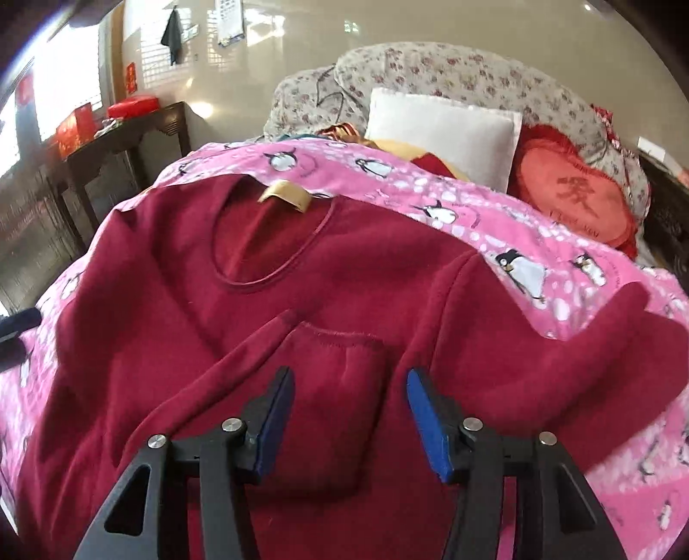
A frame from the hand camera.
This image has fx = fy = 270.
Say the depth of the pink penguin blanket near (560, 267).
0.194 m
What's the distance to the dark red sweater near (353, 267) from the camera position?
0.168 m
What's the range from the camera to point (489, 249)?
0.198 m
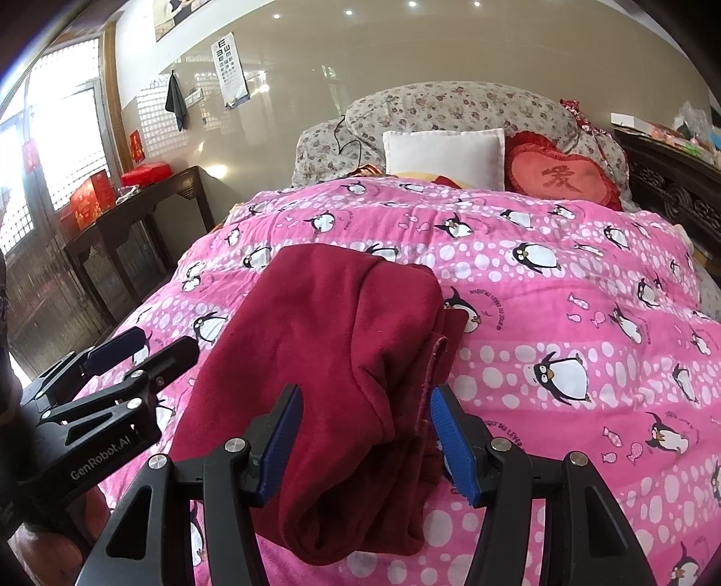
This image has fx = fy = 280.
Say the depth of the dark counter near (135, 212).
1.134 m
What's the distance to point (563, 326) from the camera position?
0.206 m
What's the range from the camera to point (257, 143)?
1.240 m
